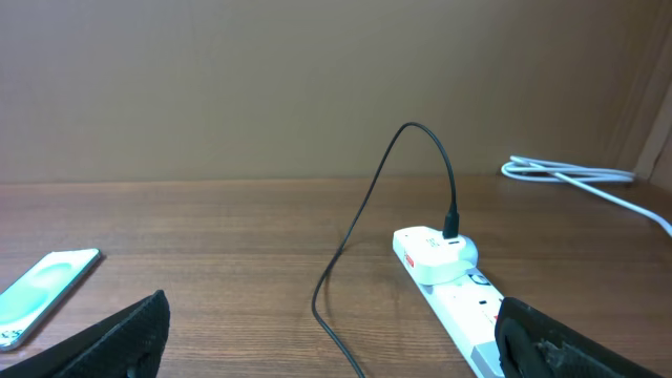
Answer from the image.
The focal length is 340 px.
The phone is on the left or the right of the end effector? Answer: left
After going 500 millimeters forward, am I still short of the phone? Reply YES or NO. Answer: NO
